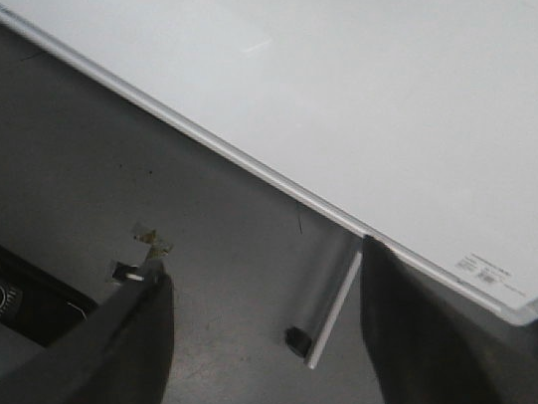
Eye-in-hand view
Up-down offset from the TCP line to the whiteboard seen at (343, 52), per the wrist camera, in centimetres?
up: 1.5cm
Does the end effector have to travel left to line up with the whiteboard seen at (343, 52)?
no
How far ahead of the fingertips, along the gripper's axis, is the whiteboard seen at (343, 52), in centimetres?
29.4cm
